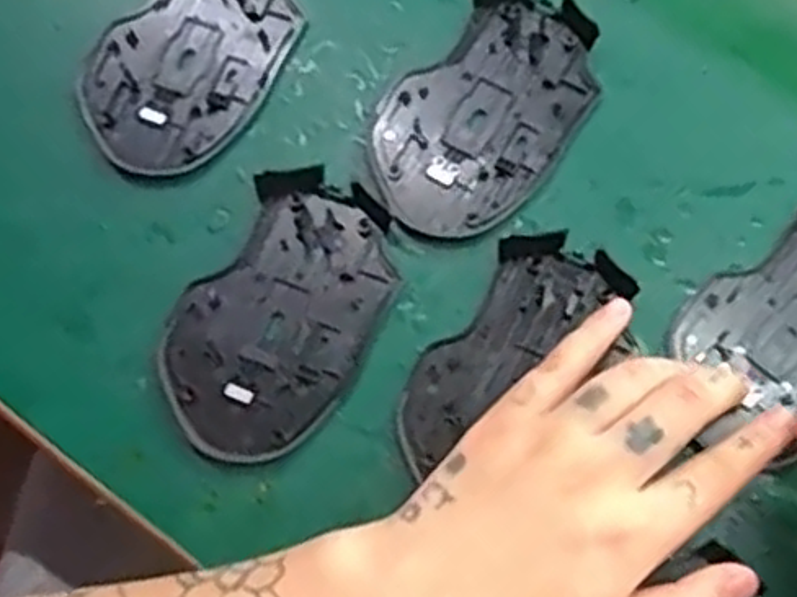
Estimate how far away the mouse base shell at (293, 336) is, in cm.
38.9
